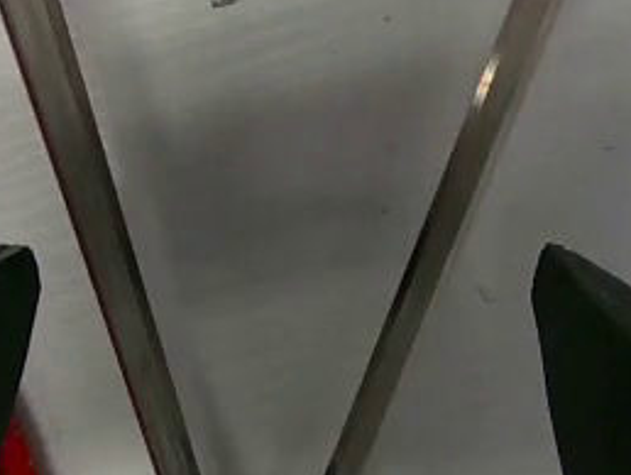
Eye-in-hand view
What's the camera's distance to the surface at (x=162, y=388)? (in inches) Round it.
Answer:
8 inches
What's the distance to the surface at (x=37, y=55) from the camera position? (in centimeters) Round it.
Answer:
16 centimeters
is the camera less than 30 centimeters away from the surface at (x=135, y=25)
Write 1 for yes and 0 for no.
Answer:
1
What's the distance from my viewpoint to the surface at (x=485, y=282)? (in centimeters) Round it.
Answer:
18 centimeters
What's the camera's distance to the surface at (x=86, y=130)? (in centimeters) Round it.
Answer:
17 centimeters
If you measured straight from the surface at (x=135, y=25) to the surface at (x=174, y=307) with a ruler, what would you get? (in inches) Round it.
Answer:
2 inches
